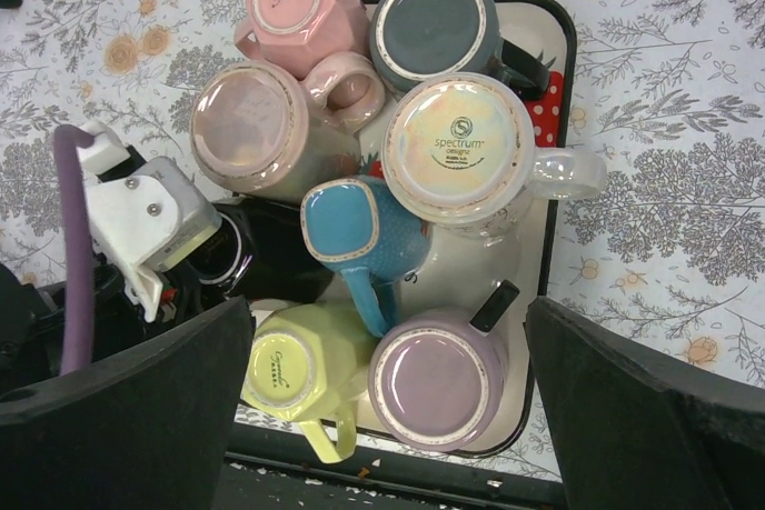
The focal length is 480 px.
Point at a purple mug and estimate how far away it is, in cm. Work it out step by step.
Position in the image: (439, 357)
Endpoints: (373, 352), (507, 371)
Size in the image = √((507 - 373)² + (371 - 352)²) = 135 px
Real size ≈ 8.3 cm
Depth = focal length × real size / size in the image = 480 × 8.3 / 135 = 29.5 cm
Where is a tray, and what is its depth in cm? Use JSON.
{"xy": [537, 29], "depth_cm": 36.8}
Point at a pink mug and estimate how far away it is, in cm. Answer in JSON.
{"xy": [305, 21], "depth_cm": 29.9}
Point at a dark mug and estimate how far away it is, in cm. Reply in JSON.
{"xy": [252, 262], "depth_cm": 29.8}
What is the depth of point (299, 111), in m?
0.29
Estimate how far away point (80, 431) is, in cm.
6.8
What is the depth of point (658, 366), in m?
0.09
